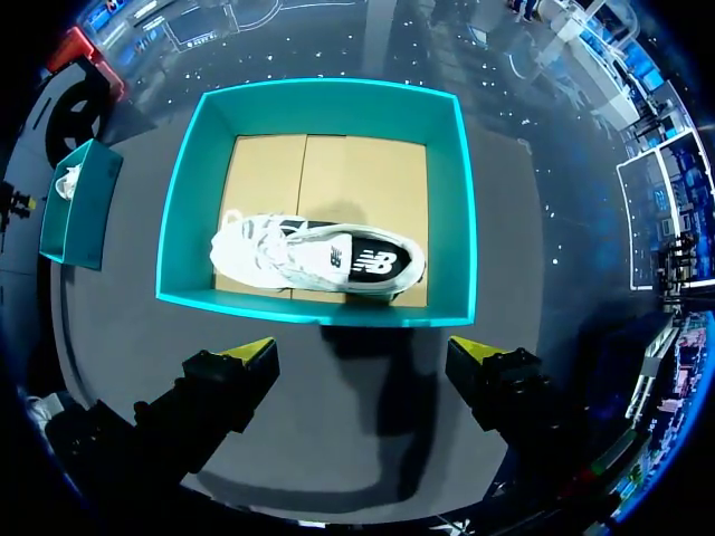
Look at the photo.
> Give me the width of the shoe, please.
A: 3.2 centimeters
B: 7.8 centimeters
C: 12.2 centimeters
D: 5.0 centimeters
B: 7.8 centimeters
